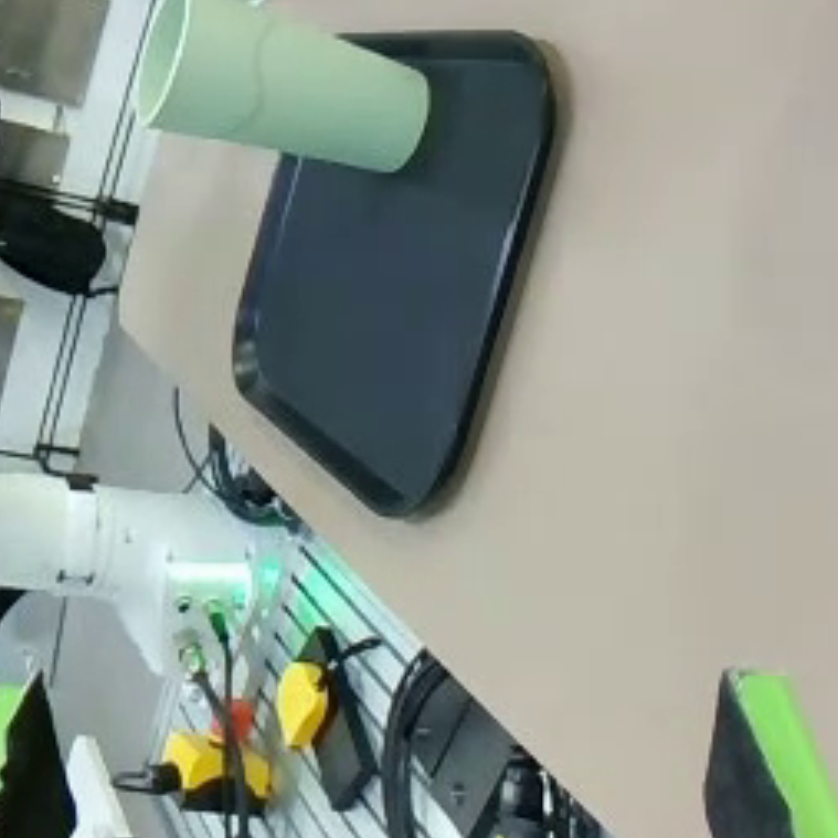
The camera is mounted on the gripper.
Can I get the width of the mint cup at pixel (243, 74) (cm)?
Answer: Around 7.3 cm
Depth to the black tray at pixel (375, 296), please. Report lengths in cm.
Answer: Around 71.9 cm
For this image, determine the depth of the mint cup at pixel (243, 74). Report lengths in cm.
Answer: Around 63.5 cm
